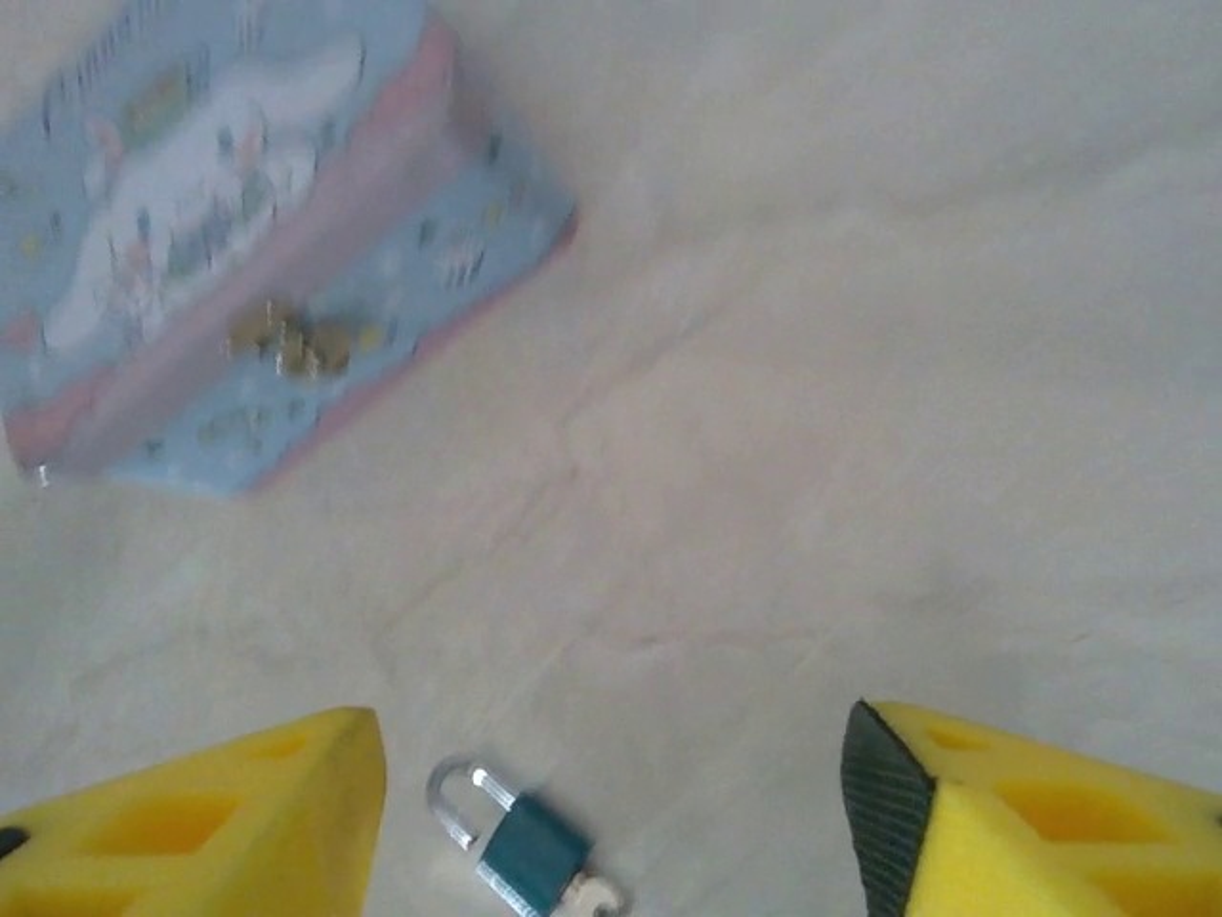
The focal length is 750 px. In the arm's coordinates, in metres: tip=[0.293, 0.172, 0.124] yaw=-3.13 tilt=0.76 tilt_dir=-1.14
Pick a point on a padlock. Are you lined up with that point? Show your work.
Padlock: pixel (529, 854)
Where the gripper would land if lowered vertically: (772, 683)
Error right in the image ≈ -0.071 m
Error up in the image ≈ -0.047 m
Image right, in the arm's axes = (cos(yaw), sin(yaw)) = (cos(-3.13), sin(-3.13)) = (-1.000, -0.012)
Image up, in the arm's axes = (-sin(yaw), cos(yaw)) = (0.012, -1.000)
Move = error right * image right + error up * image up = -0.071 * (-1.000, -0.012) + (-0.047) * (0.012, -1.000) = (0.070, 0.048) m
Goal = tip + move = (0.293, 0.172) + (0.070, 0.048) = (0.363, 0.220) m
Distance to move = sqrt(0.070^2 + 0.048^2) = 0.085 m
Lined up (within 0.02 m)? 0.085 >= 0.02, so no
